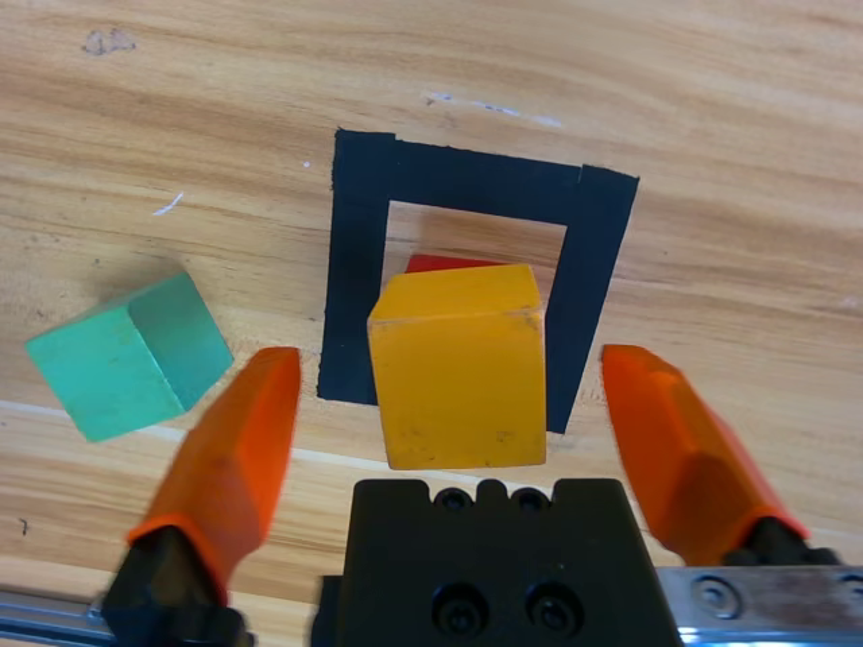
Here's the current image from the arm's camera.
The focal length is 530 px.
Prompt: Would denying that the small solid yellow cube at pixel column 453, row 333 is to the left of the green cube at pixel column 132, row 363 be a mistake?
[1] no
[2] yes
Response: 1

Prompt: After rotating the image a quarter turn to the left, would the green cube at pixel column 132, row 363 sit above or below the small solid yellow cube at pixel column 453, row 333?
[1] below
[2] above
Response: 1

